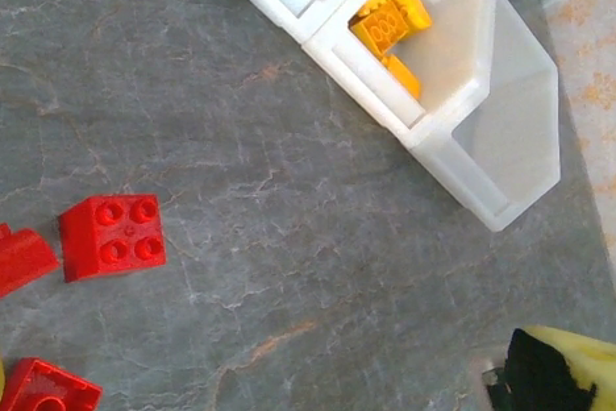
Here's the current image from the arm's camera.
Query: Do you know how wide the red lego seen at 111,233 is?
(1) 4.6 cm (2) 8.3 cm
Result: 1
Query: Need the closer of the white three-compartment tray and the red lego seen at 111,233 to the camera.
(1) the red lego (2) the white three-compartment tray
Result: 1
